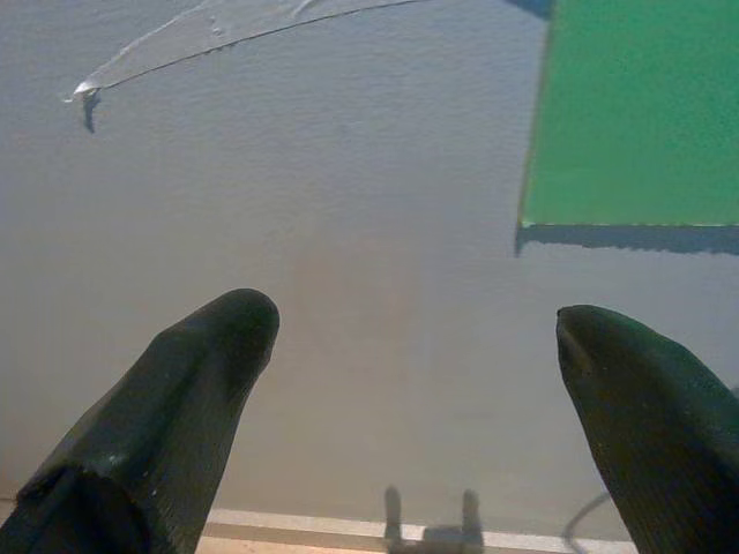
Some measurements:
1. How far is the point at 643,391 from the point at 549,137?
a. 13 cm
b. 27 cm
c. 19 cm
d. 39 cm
a. 13 cm
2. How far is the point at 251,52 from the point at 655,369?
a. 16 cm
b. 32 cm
a. 16 cm
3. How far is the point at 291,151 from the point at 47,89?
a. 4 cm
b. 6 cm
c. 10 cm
c. 10 cm
